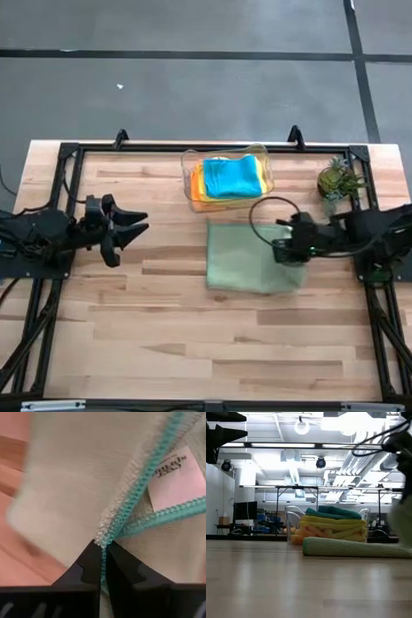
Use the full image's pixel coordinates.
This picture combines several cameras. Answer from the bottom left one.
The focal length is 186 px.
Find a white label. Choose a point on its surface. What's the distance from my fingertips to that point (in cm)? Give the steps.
Where the fingertips would meet: pixel (104, 547), depth ≈ 10.9 cm
White label: pixel (169, 476), depth ≈ 16.5 cm
Forward = object depth − fingertip depth = 16.5 − 10.9 = 5.6 cm
Right of the fingertips ≈ 6.3 cm
Down from the fingertips ≈ -5.3 cm
Distance = √(forward² + right² + down²) = √(5.6² + 6.3² + (-5.3)²) = 10.0 cm
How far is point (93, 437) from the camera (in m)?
0.210
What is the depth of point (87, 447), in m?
0.216
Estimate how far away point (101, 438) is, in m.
0.205
